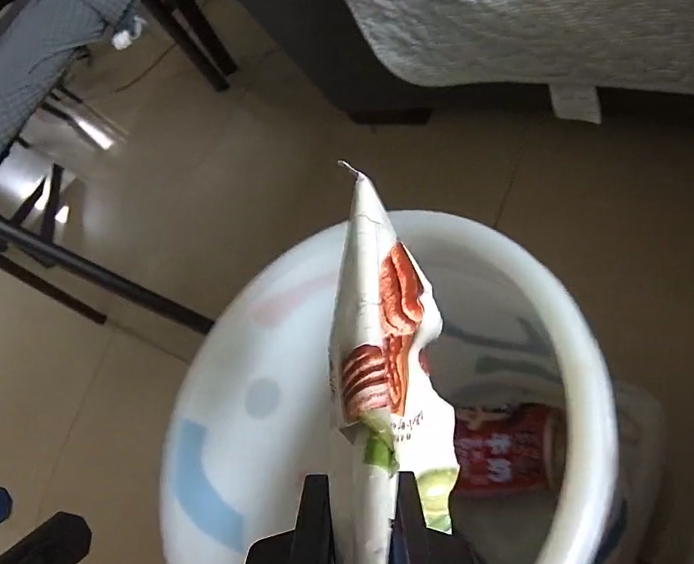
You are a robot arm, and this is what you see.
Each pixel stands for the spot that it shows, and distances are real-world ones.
[request] Measure the straight-line distance from the point at (x=53, y=342) to the point at (x=401, y=99).
[reply] about 0.960 metres
[request] What's the distance from my viewpoint to the point at (x=401, y=99)?
[reply] about 0.671 metres
[request] Tell me the distance from the viewpoint to the point at (x=527, y=267).
[reply] about 0.221 metres
